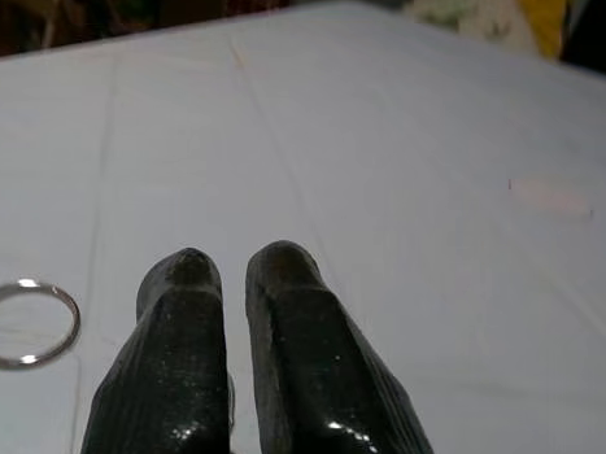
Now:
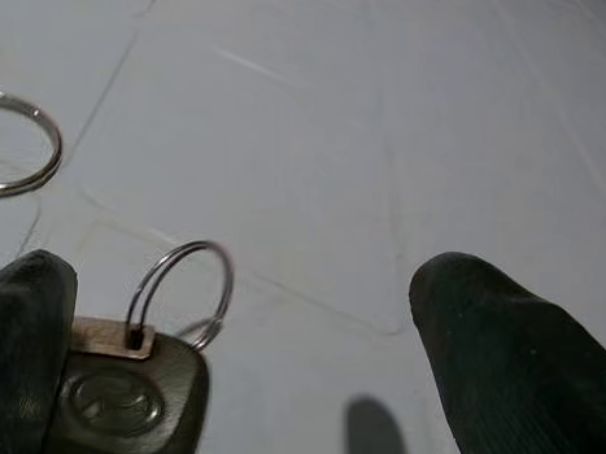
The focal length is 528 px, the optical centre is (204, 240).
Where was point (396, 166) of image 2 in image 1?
[333, 240]
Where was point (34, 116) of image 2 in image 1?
[52, 292]
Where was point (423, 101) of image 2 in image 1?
[340, 178]
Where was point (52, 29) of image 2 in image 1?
[41, 217]
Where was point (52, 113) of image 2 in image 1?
[63, 285]
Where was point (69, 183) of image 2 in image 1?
[93, 335]
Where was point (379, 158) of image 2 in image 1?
[318, 238]
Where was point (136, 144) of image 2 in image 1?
[132, 288]
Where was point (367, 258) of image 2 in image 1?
hidden
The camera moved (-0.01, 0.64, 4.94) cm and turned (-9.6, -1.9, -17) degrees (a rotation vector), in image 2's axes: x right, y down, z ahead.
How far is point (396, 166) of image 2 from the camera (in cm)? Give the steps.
Same point in image 1: (333, 240)
Lens distortion: small
Without the rotation = (333, 240) rotated by (9.6, 1.9, 17) degrees = (360, 193)
Shift in x = 360 − 396 = -36 px
Pixels from centre = 360 − 204 = 156 px
Depth = (focal length × move right − pixels from centre × move ahead) ÷ shift = (528 × (-0.01) − 156 × 4.94) ÷ (-36) = (-5.28 − 770.64) ÷ (-36) = -775.92 ÷ (-36) = 21.6 cm
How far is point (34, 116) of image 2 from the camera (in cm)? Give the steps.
Same point in image 1: (52, 292)
Lens distortion: small
Without the rotation = (52, 292) rotated by (9.6, 1.9, 17) degrees = (74, 161)
Shift in y = 161 − 116 = 45 px
Pixels from centre = 161 − 240 = -79 px
Depth = (focal length × move down − pixels from centre × move ahead) ÷ shift = (528 × 0.64 − (-79) × 4.94) ÷ 45 = (337.92 − (-390.26)) ÷ 45 = 728.18 ÷ 45 = 16.2 cm
